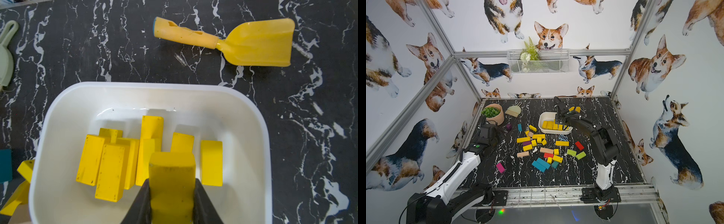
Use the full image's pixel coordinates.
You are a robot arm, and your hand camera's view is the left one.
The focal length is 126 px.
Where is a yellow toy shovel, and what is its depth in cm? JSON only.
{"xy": [252, 42], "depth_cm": 19.0}
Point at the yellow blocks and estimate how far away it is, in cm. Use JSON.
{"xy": [110, 170], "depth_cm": 15.2}
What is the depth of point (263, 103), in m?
0.186
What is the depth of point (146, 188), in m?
0.082
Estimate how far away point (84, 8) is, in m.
0.248
